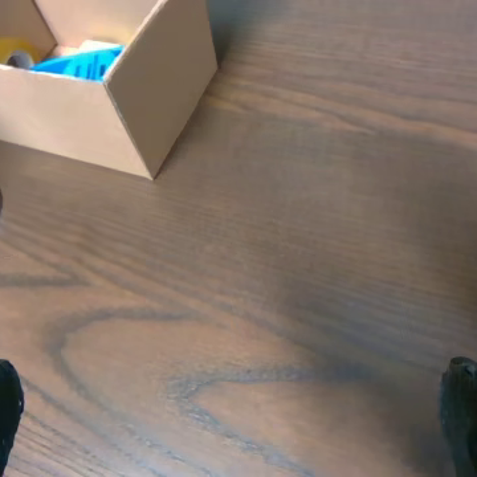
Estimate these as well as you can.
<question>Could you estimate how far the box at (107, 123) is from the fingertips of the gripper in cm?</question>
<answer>24.2</answer>
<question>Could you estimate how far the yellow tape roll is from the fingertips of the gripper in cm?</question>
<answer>40.0</answer>
